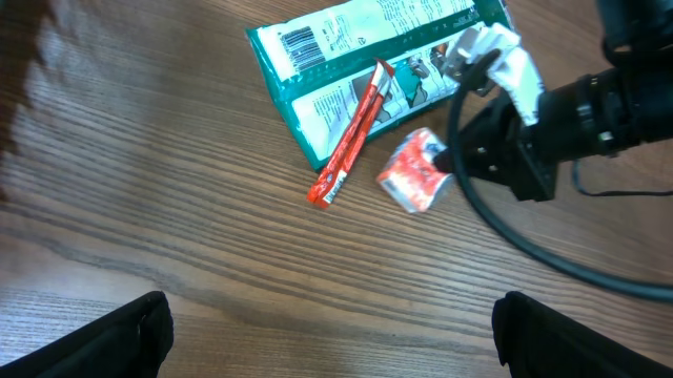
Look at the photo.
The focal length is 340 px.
- I want to touch the green packet. How should I move, in my own frame? (in meters) Reply in plain English.
- Roughly 0.019 m to the left, 0.049 m up and 0.270 m forward.
